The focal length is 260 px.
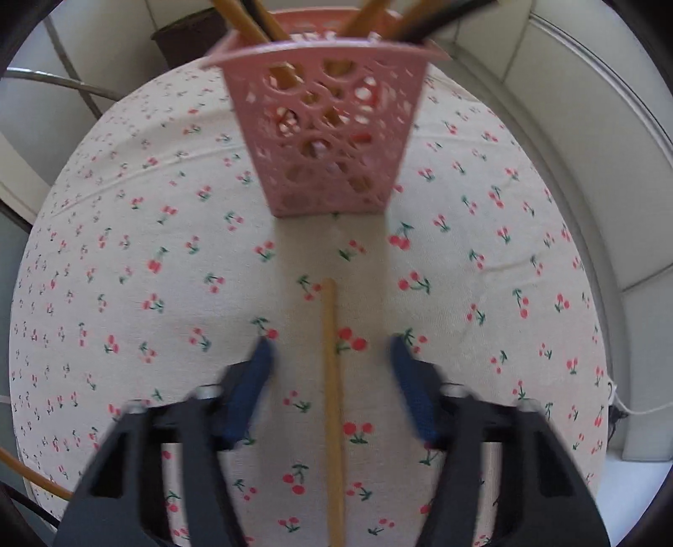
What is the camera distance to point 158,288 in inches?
5.21

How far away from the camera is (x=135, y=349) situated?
4.71 inches

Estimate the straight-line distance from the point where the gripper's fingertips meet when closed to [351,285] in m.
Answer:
0.034

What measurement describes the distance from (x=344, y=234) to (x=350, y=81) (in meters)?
0.086

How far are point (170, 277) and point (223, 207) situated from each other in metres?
0.055

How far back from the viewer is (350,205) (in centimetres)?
14.0

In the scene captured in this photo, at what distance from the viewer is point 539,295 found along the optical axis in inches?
5.04

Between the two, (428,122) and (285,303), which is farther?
(428,122)

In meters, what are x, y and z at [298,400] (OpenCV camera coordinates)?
(-0.016, 0.058, 0.113)

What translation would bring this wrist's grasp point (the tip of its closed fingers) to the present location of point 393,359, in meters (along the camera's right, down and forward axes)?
(0.025, -0.001, -0.022)

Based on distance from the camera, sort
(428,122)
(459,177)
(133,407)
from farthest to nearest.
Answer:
(428,122) > (459,177) > (133,407)

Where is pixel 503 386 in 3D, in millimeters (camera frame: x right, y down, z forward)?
(95, 60, 112)

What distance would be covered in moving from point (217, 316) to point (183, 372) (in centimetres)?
3.8

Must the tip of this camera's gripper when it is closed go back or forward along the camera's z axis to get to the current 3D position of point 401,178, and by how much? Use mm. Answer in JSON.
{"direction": "forward", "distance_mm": 27}

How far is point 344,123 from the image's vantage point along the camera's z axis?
8.5 centimetres

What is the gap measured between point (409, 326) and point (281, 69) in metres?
0.123

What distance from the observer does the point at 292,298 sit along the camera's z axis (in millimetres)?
130

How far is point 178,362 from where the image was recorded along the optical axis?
0.118m

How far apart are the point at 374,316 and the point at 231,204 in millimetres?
109

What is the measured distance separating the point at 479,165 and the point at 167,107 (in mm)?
307

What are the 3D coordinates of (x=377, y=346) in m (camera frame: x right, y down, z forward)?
(0.022, 0.033, 0.122)

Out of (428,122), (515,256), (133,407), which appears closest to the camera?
(133,407)

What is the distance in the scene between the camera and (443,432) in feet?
0.205

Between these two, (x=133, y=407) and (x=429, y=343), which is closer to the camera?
(x=133, y=407)

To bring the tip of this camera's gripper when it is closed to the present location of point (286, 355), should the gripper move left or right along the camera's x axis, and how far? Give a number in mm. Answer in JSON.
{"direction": "left", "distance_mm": 23}

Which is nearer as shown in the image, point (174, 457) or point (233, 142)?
point (174, 457)

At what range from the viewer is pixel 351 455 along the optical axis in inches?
4.06
